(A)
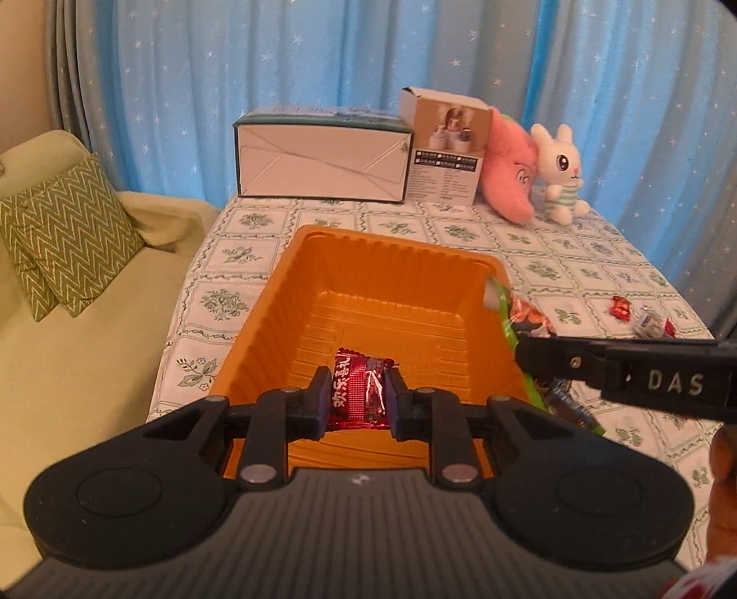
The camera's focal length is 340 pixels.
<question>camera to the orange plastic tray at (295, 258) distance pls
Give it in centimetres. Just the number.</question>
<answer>30.4</answer>
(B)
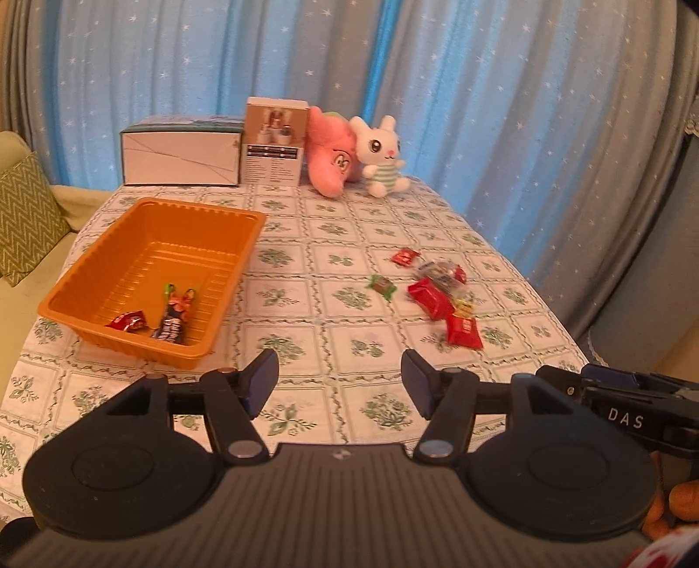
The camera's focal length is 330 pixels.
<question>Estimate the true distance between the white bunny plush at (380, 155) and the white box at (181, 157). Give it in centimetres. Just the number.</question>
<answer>42.7</answer>
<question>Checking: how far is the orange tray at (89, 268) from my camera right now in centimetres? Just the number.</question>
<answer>30.9</answer>
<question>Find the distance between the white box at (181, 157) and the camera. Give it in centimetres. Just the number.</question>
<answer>58.9</answer>
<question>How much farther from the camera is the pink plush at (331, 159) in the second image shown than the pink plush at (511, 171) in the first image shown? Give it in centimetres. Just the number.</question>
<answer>14.4</answer>
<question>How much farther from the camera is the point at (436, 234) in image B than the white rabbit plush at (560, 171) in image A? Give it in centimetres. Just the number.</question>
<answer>12.1</answer>
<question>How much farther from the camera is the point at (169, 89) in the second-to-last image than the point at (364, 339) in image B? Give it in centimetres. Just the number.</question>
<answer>40.8</answer>
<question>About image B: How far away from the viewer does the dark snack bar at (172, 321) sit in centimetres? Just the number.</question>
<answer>31.8</answer>
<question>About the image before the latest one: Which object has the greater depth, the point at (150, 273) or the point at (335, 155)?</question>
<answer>point at (150, 273)</answer>
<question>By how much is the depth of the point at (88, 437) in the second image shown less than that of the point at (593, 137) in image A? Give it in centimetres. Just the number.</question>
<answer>63.3</answer>
